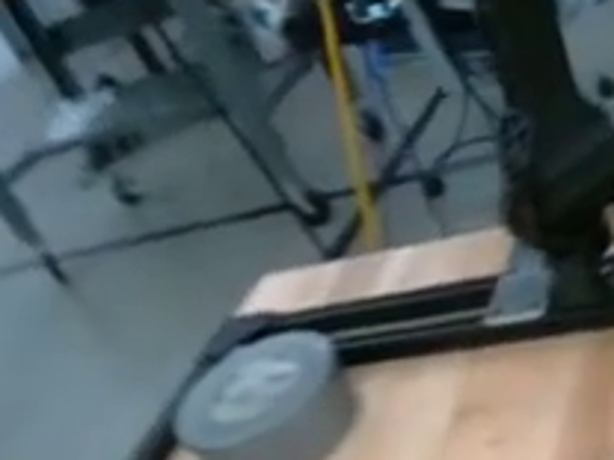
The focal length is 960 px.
**What's the range from the camera to pixel [360, 280]?**
0.95 metres

**Of the two, pixel [7, 72] and pixel [173, 200], which one is farther back?**
pixel [7, 72]

**I'd like to know the distance between pixel [348, 301] and pixel [173, 200].**
3.02 metres

**From where this photo was taken, how far away is pixel [603, 399]?**
0.63 metres

**What's the camera depth reading for pixel [401, 146]?**
3.10 metres

**Is it pixel [137, 265] or pixel [348, 301] that's farther from the camera?**
pixel [137, 265]

